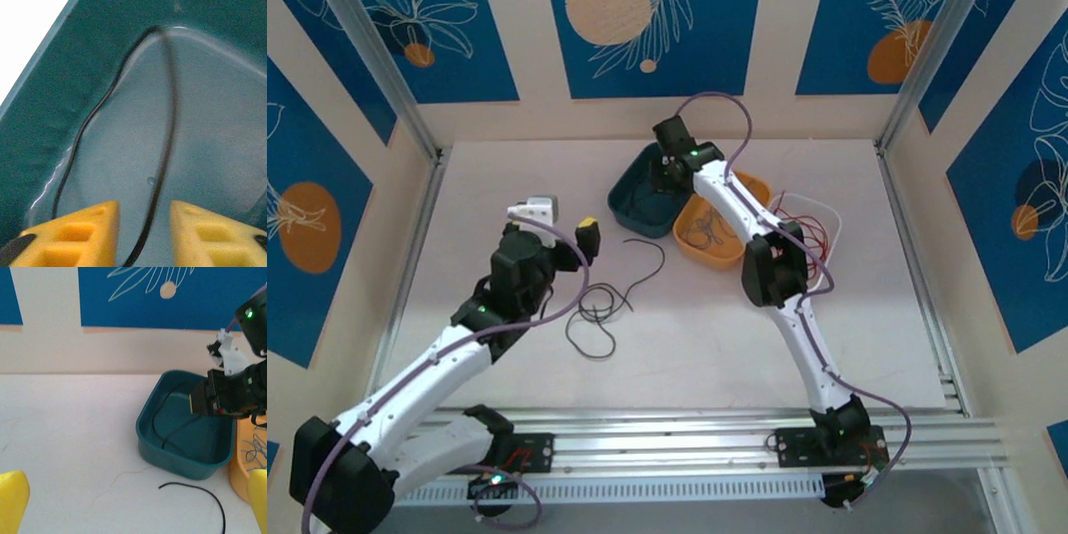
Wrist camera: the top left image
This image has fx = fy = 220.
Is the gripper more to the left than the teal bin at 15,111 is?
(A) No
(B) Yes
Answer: A
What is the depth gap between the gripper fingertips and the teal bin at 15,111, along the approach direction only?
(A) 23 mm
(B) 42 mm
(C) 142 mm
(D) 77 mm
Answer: B
